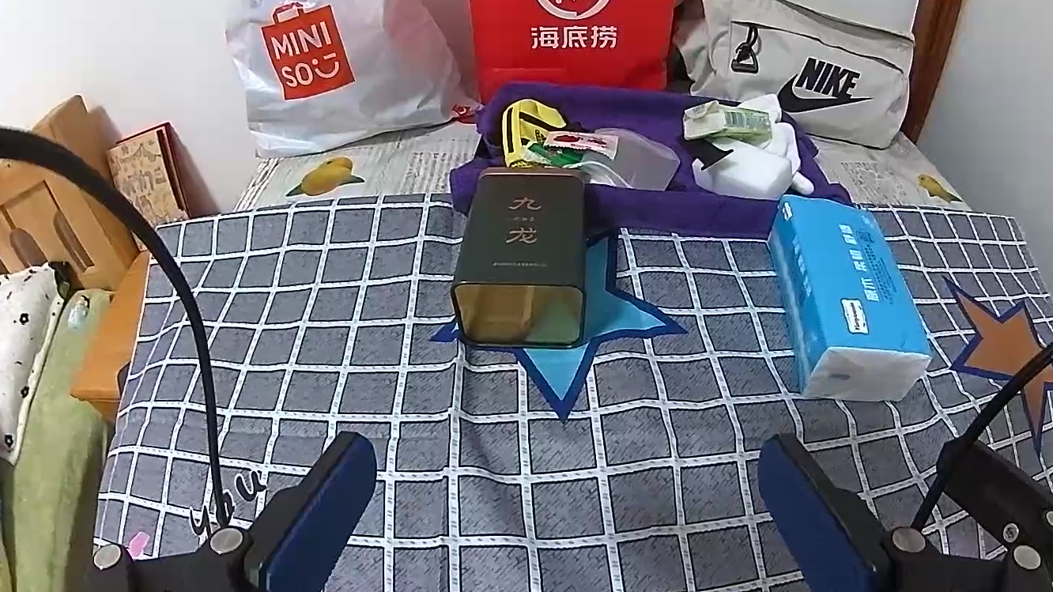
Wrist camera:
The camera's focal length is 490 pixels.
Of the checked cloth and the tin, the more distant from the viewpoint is the tin.
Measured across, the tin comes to 7.8 cm.
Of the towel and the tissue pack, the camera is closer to the tissue pack.
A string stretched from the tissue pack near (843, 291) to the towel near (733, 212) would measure 12.8 cm.
